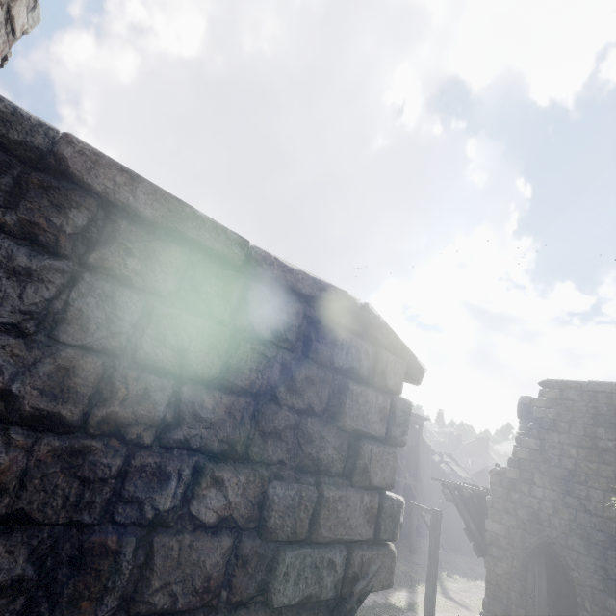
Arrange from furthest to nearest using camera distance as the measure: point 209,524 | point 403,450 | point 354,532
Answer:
point 403,450, point 354,532, point 209,524

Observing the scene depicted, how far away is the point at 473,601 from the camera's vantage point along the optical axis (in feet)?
59.3

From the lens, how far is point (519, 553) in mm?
11180

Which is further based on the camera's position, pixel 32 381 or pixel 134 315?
pixel 134 315

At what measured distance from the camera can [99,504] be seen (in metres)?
1.62

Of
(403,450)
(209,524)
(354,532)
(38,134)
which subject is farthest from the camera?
(403,450)

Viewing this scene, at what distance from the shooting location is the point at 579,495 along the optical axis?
35.3 ft

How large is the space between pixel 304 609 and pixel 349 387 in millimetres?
1622

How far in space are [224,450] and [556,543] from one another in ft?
47.4

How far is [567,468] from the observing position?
11258 millimetres

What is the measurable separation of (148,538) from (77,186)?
2.03 m

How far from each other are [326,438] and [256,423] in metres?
0.69

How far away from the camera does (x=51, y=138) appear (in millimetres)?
1678

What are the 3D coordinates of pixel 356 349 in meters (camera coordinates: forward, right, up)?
(2.88, 0.45, -0.39)

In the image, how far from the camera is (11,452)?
1448mm

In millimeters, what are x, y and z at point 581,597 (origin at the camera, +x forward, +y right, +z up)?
(9805, 8717, -9207)

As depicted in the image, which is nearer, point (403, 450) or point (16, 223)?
point (16, 223)

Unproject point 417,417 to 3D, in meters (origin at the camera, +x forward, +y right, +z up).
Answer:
(27.77, 9.85, -9.85)

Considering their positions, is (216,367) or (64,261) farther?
(216,367)

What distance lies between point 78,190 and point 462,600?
26481 mm

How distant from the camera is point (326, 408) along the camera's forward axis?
103 inches

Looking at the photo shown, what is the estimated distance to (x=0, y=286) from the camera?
1.50m

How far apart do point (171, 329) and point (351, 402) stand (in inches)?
64.1
